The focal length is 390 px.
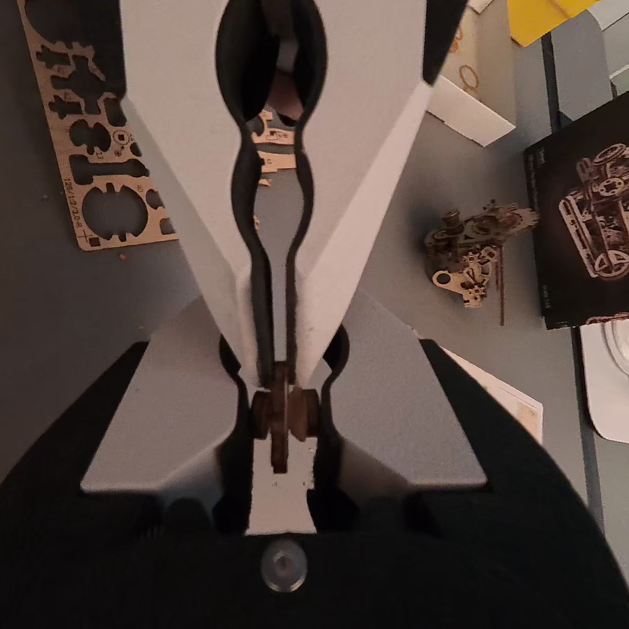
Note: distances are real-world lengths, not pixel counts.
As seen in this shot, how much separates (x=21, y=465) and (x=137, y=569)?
0.03 metres

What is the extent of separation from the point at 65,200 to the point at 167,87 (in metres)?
0.14

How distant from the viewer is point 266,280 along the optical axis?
3.07 inches

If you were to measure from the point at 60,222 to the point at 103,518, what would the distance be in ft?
0.55

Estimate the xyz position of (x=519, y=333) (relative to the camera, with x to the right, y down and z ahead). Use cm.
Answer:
(18.2, 1.5, 35.9)

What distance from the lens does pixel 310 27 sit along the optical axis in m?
0.07

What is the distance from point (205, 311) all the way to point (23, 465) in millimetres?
51

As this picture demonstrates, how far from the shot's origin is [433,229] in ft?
1.05

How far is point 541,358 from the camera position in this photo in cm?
37.0

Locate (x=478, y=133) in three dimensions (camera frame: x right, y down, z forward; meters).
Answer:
(0.154, -0.173, 0.369)

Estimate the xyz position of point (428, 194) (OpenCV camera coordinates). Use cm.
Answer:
(9.5, -10.2, 32.8)

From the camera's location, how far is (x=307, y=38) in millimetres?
79

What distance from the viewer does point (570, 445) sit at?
368 millimetres

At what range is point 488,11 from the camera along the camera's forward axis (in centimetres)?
41.9

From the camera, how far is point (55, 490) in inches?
2.43

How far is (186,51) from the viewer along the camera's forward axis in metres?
0.07

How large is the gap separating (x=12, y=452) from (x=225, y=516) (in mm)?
100
